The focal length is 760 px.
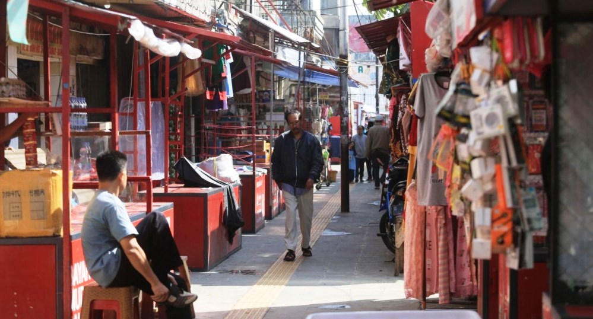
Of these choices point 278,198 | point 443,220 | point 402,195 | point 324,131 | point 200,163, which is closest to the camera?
point 443,220

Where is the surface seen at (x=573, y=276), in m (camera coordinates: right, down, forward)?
(1.30, 0.55, 3.56)

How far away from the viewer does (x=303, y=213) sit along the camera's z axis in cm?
1054

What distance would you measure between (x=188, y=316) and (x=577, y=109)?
360 centimetres

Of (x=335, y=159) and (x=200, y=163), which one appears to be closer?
(x=200, y=163)

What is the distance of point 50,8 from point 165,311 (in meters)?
2.49

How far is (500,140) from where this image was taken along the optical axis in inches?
129

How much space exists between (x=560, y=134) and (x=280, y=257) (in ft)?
24.3

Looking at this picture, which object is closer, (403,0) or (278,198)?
(403,0)

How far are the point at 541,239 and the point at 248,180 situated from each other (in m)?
8.71

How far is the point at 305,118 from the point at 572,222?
19142 mm

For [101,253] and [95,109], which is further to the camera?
[95,109]

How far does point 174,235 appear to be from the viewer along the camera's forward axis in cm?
959

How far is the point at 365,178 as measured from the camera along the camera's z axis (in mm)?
26000

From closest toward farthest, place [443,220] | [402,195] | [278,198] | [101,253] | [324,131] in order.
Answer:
[101,253], [443,220], [402,195], [278,198], [324,131]

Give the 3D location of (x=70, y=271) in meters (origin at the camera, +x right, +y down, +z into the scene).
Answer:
(-1.73, 0.86, 5.80)

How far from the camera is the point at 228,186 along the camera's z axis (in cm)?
1056

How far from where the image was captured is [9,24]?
4.73 m

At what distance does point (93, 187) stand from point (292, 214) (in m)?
4.35

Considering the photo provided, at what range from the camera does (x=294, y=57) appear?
716 inches

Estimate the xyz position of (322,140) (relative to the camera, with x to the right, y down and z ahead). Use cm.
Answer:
(91, -67, 2711)

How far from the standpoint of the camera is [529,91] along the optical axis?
4.26m

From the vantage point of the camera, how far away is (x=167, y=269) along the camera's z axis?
19.3 ft
